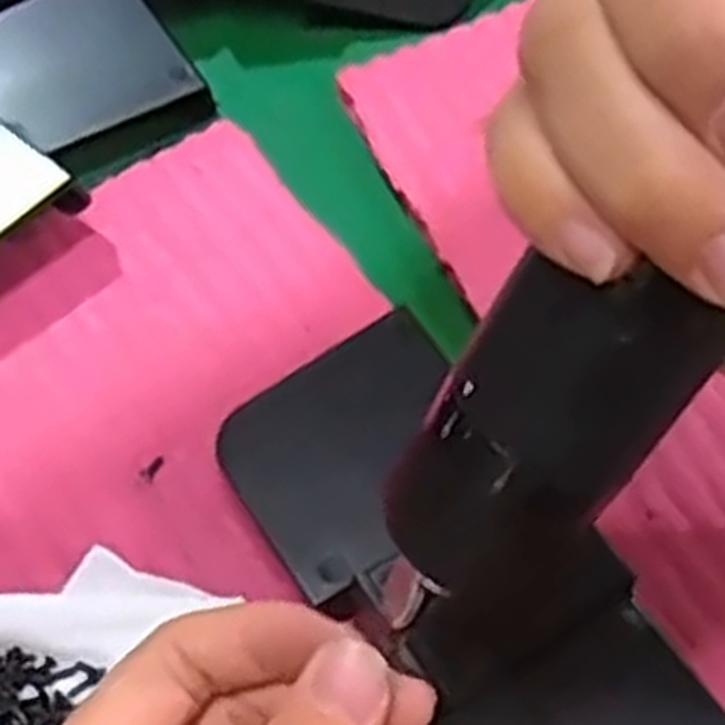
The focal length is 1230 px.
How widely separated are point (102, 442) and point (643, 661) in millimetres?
161

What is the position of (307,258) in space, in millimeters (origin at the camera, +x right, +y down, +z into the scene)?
(-17, -31, 380)

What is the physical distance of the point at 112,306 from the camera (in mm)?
371

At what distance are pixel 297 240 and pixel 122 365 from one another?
0.067 m

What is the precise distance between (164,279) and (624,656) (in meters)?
0.176

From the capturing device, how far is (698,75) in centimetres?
15.0

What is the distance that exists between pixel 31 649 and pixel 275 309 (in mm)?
123

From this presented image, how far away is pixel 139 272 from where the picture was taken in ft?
1.234

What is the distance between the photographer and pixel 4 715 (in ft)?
0.993

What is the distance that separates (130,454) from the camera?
34.8 centimetres

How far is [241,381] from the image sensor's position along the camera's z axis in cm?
35.8

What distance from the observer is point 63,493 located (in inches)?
13.45

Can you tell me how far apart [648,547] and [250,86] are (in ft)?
0.672

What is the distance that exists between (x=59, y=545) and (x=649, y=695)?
16.1cm

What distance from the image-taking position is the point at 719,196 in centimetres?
15.6

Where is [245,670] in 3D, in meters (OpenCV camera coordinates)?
(-0.024, 0.063, 0.249)

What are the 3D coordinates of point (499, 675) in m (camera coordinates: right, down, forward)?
(0.034, 0.076, 0.295)

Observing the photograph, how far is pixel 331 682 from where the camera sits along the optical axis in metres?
0.229
